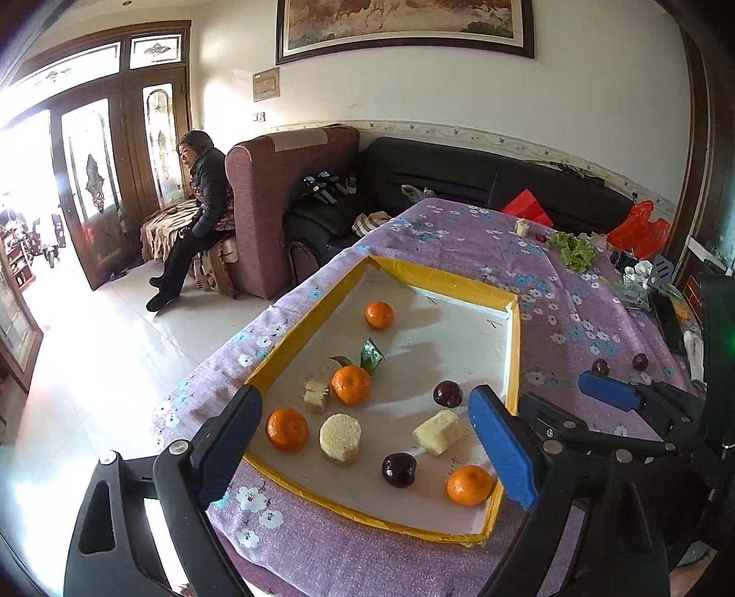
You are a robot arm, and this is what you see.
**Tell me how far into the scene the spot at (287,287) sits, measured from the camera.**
That's 1.63 meters.

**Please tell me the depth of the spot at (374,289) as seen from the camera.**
Estimated at 0.40 meters.

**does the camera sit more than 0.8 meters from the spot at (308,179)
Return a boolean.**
True

